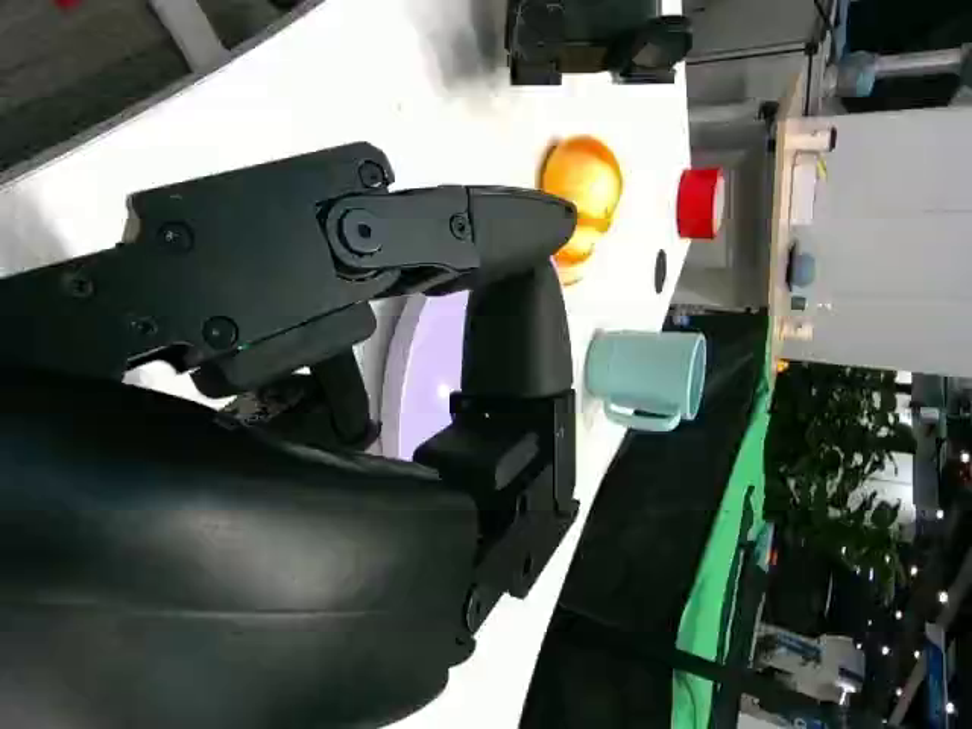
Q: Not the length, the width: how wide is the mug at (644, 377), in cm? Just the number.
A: 11.4
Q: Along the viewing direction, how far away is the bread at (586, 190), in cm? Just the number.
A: 41.1
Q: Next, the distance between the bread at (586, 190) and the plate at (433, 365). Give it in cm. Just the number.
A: 17.9
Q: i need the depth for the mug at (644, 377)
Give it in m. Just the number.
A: 0.522
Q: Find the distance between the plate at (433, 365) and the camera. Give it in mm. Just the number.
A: 323
